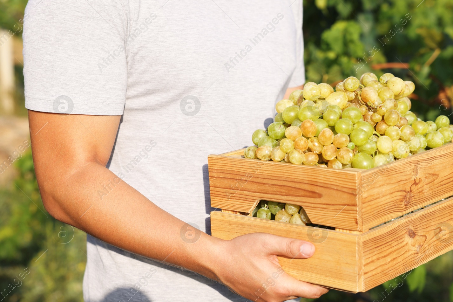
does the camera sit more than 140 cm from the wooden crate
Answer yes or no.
No
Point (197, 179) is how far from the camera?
About 106.8 cm
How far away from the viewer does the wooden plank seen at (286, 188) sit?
About 95.3 cm
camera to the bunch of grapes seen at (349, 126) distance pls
About 97.4 cm
